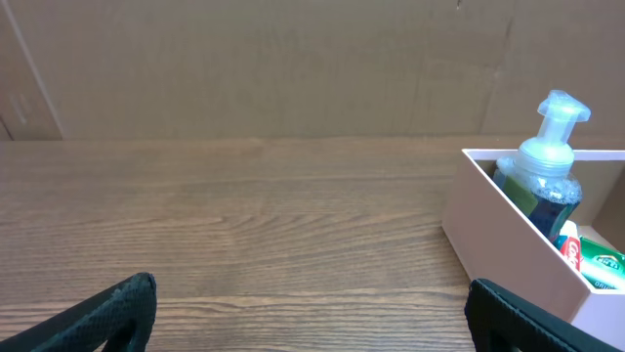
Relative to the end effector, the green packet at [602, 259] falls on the right.
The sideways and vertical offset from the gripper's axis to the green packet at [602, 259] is 28 cm to the right and 13 cm down.
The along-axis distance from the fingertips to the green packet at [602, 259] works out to 16 cm.
